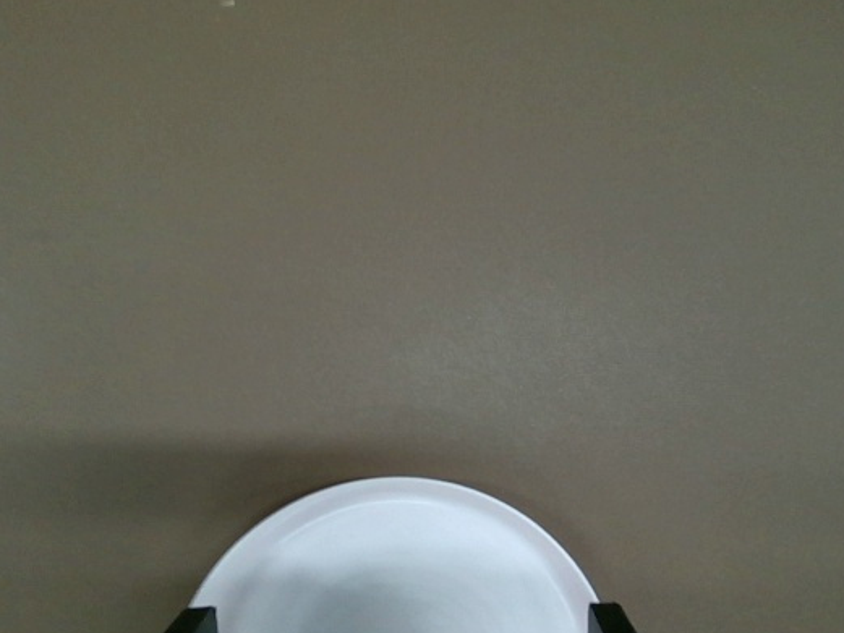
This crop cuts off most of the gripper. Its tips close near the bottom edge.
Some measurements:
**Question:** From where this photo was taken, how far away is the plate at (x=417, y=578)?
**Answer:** 27.0 cm

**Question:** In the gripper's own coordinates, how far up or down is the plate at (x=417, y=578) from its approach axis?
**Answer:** down: 3.5 cm

